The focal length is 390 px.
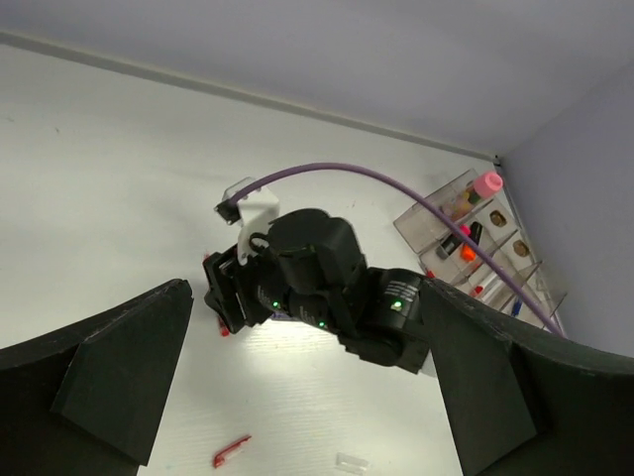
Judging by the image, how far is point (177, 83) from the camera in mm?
662

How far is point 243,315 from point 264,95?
489 mm

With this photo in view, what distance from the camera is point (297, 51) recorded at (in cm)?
67.6

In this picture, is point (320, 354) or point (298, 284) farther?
point (320, 354)

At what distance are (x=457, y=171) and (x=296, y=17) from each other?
495mm

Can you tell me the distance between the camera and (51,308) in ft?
1.41

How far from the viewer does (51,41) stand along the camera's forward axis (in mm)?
595

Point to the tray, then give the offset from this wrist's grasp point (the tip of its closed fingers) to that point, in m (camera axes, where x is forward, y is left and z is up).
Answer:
(502,252), offset (0.680, -0.399, -0.003)

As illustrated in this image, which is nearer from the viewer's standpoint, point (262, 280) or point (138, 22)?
point (262, 280)

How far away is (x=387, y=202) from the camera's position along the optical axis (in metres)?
0.75

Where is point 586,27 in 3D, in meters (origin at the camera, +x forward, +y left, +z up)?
(0.698, -0.486, 0.393)

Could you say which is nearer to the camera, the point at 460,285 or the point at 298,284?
the point at 298,284

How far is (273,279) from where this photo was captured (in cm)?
38.0

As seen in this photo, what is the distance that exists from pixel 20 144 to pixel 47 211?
0.10m

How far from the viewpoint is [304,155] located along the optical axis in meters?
0.71

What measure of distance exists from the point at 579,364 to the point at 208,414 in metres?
0.46

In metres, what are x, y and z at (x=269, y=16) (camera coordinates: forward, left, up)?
(0.612, 0.080, 0.361)

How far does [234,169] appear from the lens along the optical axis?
62.5cm
